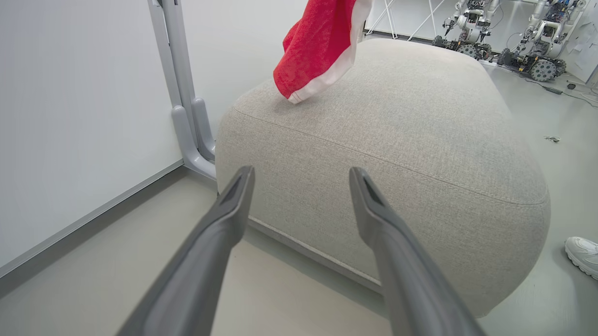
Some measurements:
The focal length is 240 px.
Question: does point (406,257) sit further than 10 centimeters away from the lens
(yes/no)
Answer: no

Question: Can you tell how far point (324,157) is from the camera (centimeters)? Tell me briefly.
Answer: Maybe 37.0 centimeters.

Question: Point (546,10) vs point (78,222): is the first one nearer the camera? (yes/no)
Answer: no

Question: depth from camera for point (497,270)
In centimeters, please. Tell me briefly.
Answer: Roughly 30.1 centimeters from the viewpoint.

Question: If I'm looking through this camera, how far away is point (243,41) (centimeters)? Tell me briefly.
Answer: It's about 78.2 centimeters away.

